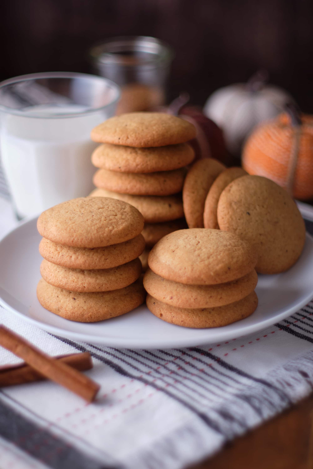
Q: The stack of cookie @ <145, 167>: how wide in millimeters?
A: Probably around 68 mm.
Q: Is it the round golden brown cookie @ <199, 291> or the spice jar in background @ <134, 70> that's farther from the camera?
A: The spice jar in background sits farther back.
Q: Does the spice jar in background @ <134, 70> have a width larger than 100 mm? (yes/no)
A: no
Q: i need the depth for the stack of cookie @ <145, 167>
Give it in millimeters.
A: 429 mm, roughly.
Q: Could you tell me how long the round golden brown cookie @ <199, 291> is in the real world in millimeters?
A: Approximately 62 mm.
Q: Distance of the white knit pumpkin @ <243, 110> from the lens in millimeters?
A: The white knit pumpkin @ <243, 110> sits about 664 mm away.
